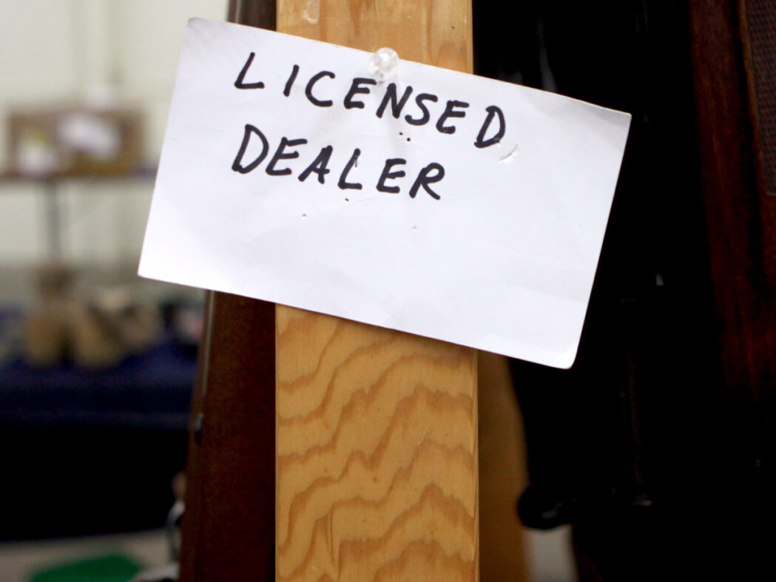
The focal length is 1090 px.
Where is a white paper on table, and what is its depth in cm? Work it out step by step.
Position in the image: (373, 238)
Opposite edges: (164, 143), (600, 238)
Apparent span = √((600 - 164)² + (238 - 143)²) = 446 px
True span ≈ 12.5 cm
Depth = focal length · true span / apparent span = 1090 · 12.5 / 446 = 30.5 cm
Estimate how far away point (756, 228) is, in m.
0.341
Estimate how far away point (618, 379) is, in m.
0.385
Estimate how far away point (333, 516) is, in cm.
30.5
